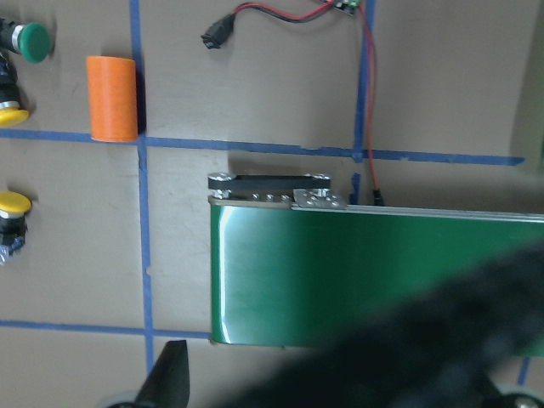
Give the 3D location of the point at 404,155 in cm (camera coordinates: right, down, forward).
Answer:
(14.4, -5.5, 43.8)

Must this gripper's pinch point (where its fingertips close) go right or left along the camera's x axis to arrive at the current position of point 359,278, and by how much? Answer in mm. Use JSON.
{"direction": "right", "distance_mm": 73}

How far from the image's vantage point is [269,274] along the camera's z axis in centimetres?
39.8

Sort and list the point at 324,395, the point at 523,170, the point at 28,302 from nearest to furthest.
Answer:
the point at 324,395 → the point at 523,170 → the point at 28,302

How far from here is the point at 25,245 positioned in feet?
1.56

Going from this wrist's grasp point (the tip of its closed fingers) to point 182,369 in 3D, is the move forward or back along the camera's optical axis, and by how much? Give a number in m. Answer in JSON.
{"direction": "back", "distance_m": 0.022}

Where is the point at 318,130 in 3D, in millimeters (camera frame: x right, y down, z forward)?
(48, -82, 433)

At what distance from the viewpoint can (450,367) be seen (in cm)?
12.6

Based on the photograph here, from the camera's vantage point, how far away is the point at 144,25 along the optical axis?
1.350 feet

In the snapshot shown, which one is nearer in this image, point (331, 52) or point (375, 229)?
point (375, 229)

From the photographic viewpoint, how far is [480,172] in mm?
440

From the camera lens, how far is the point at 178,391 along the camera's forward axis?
5.18 inches

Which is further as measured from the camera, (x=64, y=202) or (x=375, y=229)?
(x=64, y=202)

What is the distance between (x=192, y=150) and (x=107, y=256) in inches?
6.62

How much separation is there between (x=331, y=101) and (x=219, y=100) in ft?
0.40

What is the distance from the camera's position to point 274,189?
391 mm

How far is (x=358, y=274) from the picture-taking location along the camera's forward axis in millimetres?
396

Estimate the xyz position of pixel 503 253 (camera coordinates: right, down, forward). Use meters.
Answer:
(0.226, 0.048, 0.388)

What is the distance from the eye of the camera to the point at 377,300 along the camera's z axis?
402mm

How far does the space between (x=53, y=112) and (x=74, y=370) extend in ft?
1.09

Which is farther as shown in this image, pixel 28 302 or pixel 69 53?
pixel 28 302

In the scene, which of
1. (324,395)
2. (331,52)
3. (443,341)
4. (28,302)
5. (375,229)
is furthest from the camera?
(28,302)

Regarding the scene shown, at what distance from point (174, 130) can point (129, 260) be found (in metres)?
0.17

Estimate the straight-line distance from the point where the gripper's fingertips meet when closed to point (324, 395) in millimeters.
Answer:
35

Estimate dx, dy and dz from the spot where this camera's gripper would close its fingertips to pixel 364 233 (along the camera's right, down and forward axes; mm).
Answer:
(75, -30, 225)

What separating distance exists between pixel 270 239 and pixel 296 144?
11.5cm

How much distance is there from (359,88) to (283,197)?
0.15m
